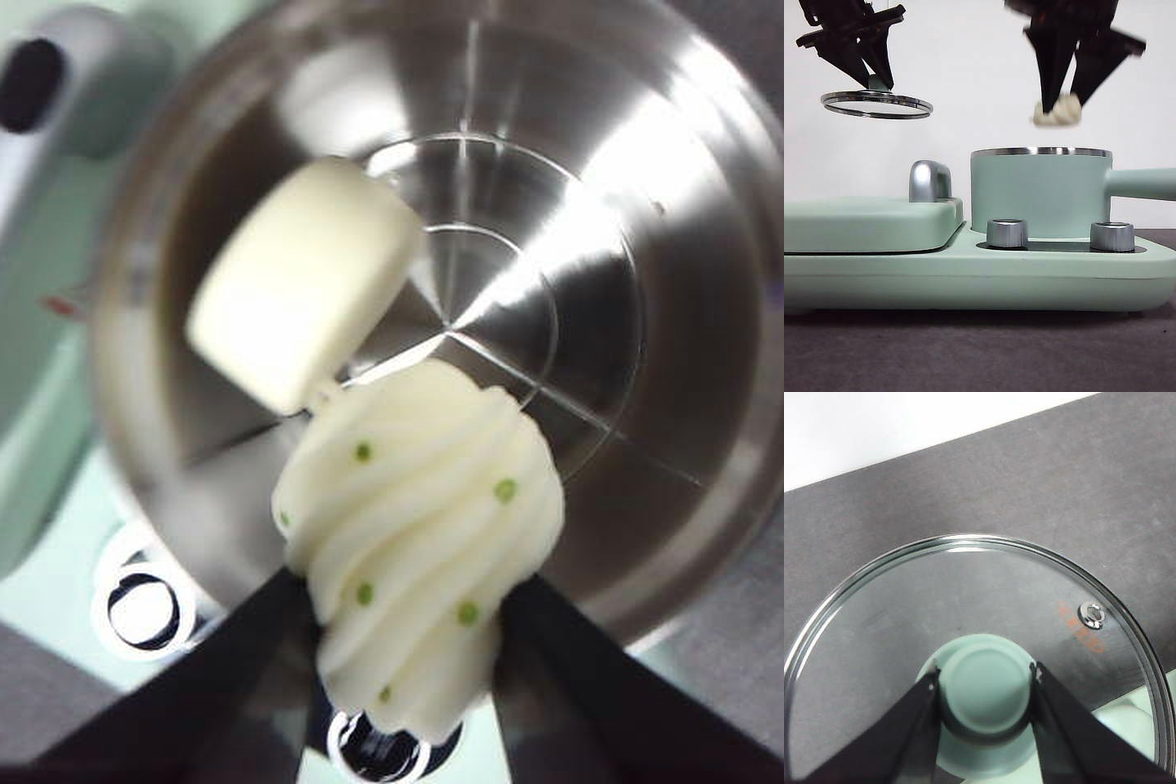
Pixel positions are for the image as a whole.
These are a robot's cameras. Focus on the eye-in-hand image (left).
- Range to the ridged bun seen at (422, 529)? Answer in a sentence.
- Seen from the camera, the ridged bun seen at (422, 529) lies at a depth of 4.0 inches.
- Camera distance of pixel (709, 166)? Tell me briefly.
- The depth of pixel (709, 166) is 5.9 inches.
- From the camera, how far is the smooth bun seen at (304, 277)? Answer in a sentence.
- The distance between the lens and the smooth bun seen at (304, 277) is 6.5 inches.
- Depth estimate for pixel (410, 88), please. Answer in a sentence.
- From where the picture was taken, pixel (410, 88) is about 7.2 inches away.
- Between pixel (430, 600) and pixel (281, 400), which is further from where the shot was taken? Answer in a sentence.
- Of the pair pixel (281, 400) and pixel (430, 600), the one farther out is pixel (281, 400).
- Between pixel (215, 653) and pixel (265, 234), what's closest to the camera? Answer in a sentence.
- Of pixel (265, 234) and pixel (215, 653), the one nearer the lens is pixel (215, 653).
